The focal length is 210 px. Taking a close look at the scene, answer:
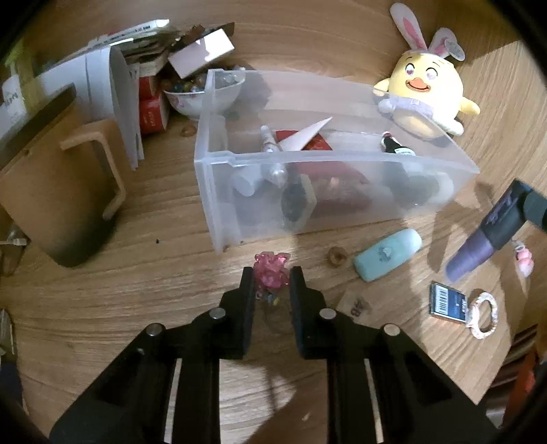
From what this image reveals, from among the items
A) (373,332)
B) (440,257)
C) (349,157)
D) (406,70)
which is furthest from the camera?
(406,70)

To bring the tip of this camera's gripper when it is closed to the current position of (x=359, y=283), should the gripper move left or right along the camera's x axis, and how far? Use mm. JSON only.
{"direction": "right", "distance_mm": 61}

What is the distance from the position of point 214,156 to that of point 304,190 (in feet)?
0.171

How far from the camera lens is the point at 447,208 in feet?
0.660

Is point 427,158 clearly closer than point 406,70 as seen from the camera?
Yes

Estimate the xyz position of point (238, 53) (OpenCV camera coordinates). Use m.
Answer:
(-0.052, -0.252, 0.239)

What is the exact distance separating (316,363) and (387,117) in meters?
0.317

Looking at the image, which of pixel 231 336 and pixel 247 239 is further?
pixel 247 239

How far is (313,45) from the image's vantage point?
253 millimetres

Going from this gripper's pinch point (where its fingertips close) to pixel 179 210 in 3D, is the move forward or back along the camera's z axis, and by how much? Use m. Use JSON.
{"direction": "forward", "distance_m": 0.027}

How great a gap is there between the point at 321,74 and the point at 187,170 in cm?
29.6

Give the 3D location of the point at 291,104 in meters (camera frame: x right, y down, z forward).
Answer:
(0.021, -0.136, 0.218)

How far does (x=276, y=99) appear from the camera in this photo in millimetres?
209

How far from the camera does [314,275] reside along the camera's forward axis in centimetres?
13.7

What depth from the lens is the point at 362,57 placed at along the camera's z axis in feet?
0.924

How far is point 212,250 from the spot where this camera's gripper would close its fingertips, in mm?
46

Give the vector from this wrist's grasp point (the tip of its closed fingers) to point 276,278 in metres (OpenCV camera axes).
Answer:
(0.002, 0.002, 0.000)

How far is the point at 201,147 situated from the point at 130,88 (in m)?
0.151

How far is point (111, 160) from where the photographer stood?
0.278ft

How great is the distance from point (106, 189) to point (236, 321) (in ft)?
0.427

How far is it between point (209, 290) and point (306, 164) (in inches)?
3.71

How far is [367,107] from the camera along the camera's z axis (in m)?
0.235

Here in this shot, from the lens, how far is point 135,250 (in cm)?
13.1

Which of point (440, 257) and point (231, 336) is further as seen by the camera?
point (440, 257)

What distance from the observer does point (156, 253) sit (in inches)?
5.22

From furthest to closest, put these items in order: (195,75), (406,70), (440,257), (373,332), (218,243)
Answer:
(406,70) → (195,75) → (440,257) → (218,243) → (373,332)

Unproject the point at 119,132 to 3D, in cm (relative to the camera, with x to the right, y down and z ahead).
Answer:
(-8.7, -5.0, 8.8)
